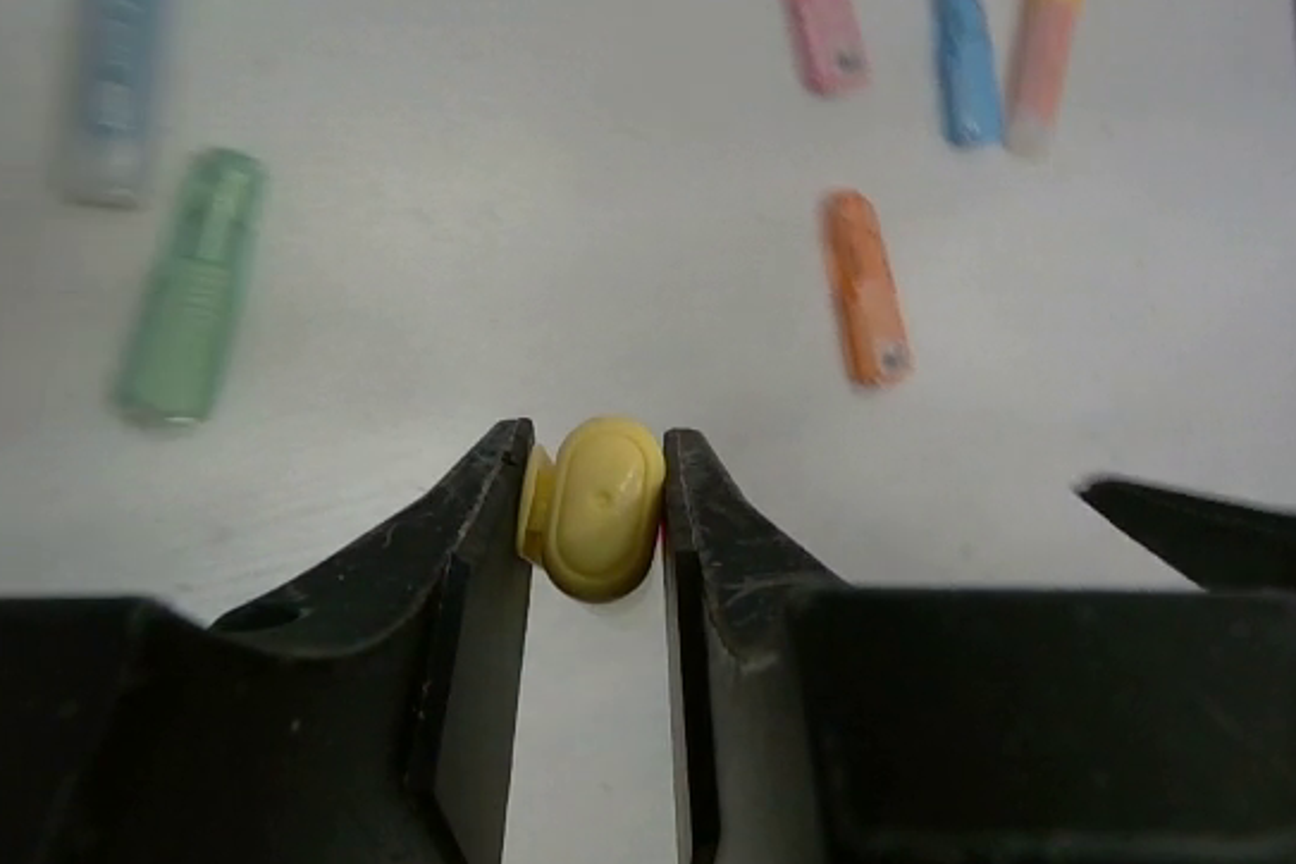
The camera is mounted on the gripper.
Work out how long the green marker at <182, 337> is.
Looks like 85 millimetres.
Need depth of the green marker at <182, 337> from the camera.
Estimated at 279 millimetres.
